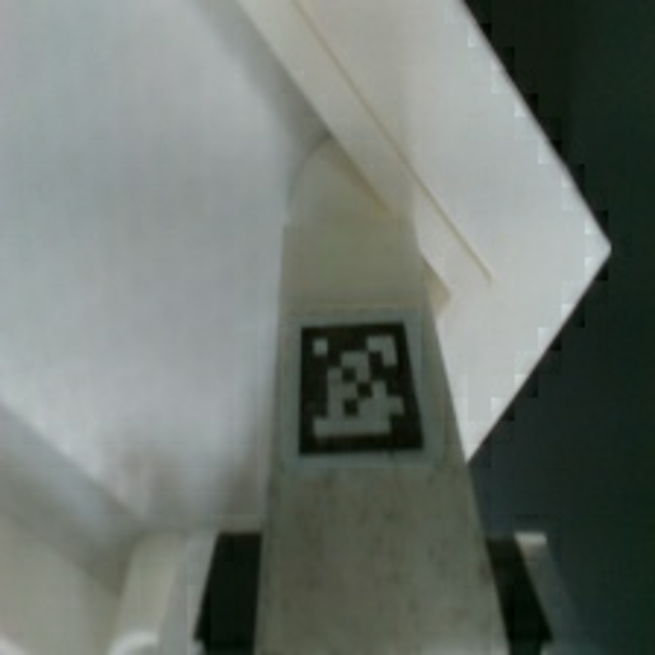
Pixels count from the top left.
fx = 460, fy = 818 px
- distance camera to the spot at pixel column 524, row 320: 12 cm.
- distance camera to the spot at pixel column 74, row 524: 18 cm.
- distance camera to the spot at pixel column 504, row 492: 18 cm.
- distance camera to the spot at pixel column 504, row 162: 10 cm.
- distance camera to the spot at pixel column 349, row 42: 10 cm.
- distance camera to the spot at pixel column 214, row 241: 14 cm.
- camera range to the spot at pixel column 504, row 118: 10 cm.
